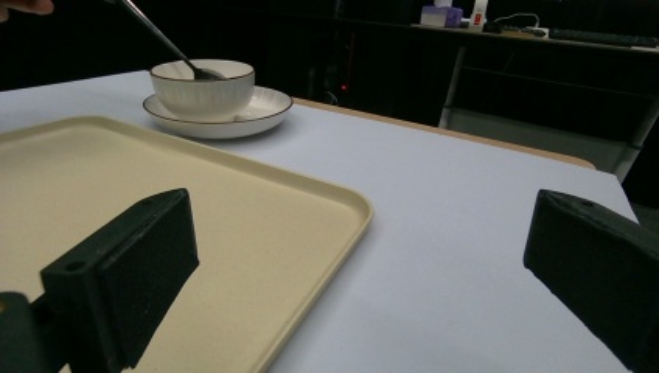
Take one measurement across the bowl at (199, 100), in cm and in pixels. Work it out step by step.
True size ≈ 10.2 cm
Edge pixels: (154, 90), (252, 90)
Apparent size = 252 - 154 = 98 px
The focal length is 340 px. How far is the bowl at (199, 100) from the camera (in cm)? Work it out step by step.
Depth = focal length × true size / apparent size = 340 × 10.2 / 98 = 35.4 cm
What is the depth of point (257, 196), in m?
0.28
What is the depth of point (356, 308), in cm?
18.8
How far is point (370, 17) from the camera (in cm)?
139.7
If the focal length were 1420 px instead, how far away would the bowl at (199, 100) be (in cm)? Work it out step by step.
Depth = focal length × true size / apparent size = 1420 × 10.2 / 98 = 147.8 cm
